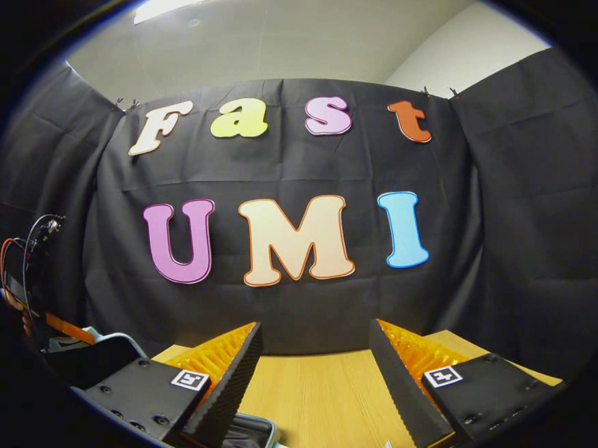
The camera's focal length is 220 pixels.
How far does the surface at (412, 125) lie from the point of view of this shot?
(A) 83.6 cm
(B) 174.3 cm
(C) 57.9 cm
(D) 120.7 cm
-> (A)
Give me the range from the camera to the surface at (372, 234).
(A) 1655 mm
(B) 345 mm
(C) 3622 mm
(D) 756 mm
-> (D)
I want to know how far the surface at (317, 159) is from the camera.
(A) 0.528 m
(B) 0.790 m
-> (B)
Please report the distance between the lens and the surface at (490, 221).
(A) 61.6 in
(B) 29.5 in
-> (B)
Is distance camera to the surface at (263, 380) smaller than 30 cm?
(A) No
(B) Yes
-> (A)
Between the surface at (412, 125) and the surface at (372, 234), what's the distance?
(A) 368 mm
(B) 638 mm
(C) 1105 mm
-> (B)
